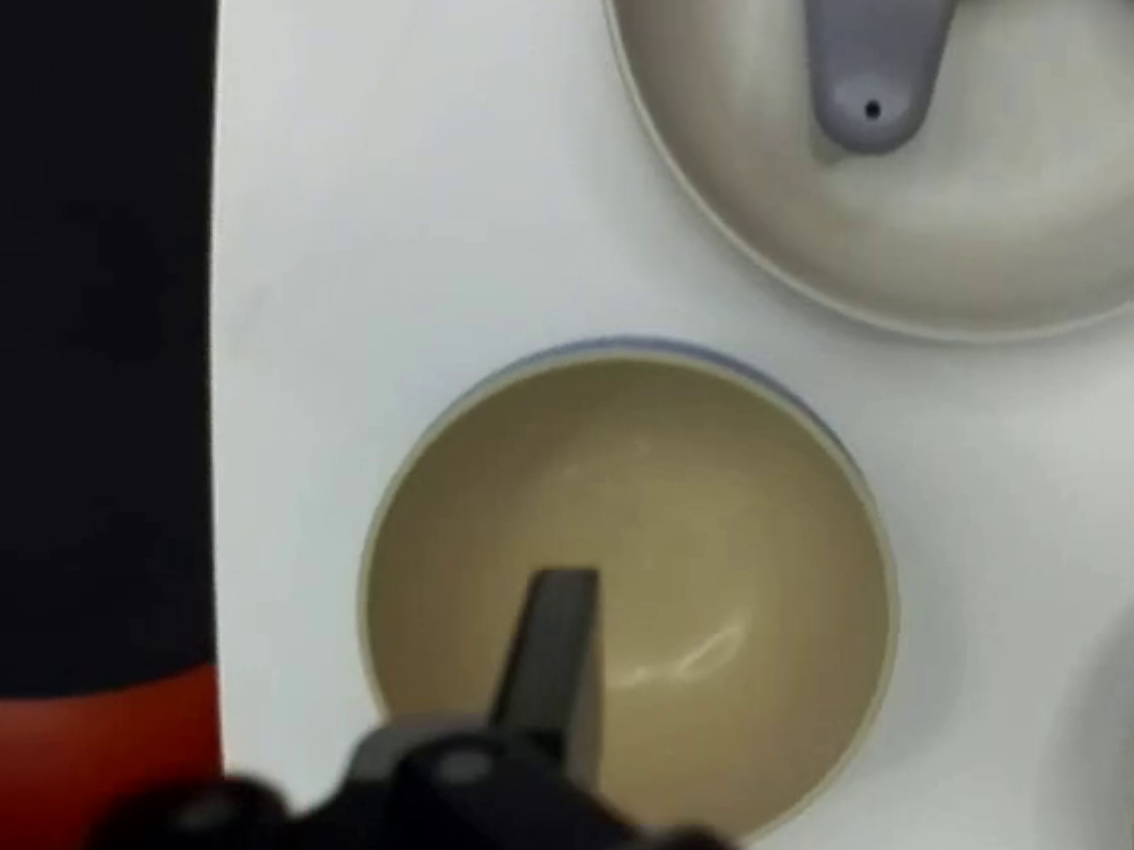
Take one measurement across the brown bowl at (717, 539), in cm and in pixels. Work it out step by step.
Physical size ~ 14.7 cm
Edges: (396, 476), (891, 672)
Size in the image = sqrt((891 - 396)**2 + (672 - 476)**2) = 532 px
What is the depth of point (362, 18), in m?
0.45
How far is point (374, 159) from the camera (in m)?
0.46
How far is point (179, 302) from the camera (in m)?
0.80
